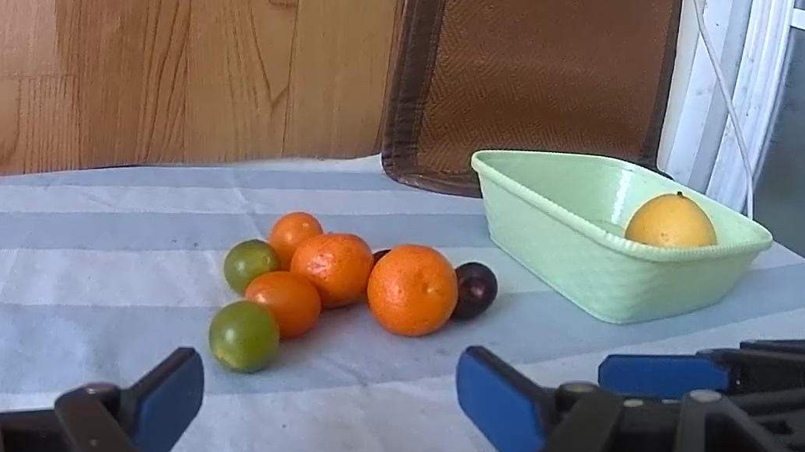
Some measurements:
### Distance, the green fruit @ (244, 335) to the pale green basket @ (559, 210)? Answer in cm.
roughly 17.7 centimetres

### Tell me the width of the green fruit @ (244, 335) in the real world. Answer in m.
0.027 metres, roughly.

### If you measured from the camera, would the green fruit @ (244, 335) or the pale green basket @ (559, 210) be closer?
The green fruit is closest.

